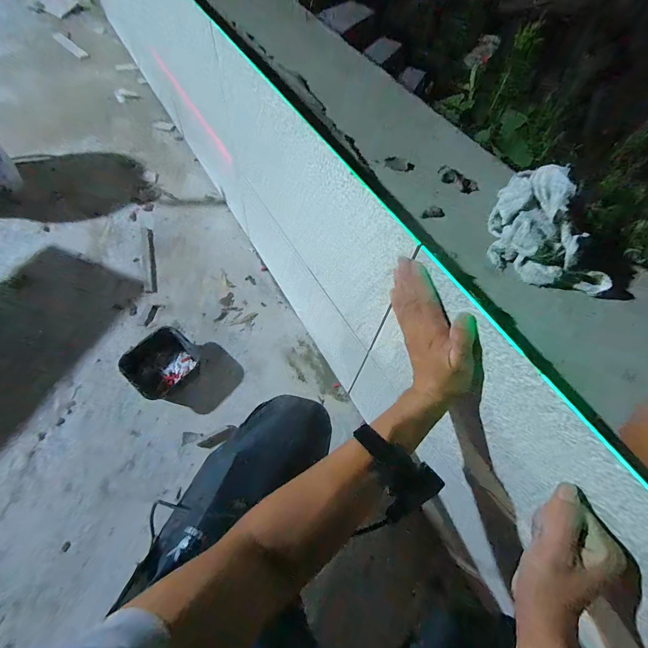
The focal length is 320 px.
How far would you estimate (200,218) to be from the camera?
1.120 meters

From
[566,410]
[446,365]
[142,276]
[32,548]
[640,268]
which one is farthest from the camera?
[142,276]

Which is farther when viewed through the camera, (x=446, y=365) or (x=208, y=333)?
(x=208, y=333)

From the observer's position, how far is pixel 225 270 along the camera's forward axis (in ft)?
3.251

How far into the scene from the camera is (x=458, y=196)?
1.392 ft

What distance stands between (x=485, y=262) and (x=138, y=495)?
33.01 inches

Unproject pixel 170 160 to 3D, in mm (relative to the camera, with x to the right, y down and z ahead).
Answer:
(-586, -627, 1224)

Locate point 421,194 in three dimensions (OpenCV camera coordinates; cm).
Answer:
(13.2, -17.7, 42.7)

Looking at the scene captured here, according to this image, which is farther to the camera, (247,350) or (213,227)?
(213,227)

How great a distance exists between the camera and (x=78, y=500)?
737 millimetres

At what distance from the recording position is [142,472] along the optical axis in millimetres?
754

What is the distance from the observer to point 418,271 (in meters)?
0.357

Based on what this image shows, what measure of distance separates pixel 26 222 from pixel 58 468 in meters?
0.901

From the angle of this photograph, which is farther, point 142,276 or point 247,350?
point 142,276

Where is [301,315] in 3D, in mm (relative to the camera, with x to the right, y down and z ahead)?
(-65, -25, 914)

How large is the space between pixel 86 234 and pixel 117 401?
2.163 feet

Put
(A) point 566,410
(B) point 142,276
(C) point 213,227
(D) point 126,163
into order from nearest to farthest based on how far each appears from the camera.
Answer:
(A) point 566,410 < (B) point 142,276 < (C) point 213,227 < (D) point 126,163

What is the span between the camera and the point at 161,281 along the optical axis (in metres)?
0.971

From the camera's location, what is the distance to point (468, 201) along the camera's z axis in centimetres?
41.9

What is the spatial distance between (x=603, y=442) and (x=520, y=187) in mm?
284

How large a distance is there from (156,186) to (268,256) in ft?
1.759

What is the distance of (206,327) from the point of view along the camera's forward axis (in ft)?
2.879

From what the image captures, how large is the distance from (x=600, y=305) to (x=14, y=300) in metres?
1.477
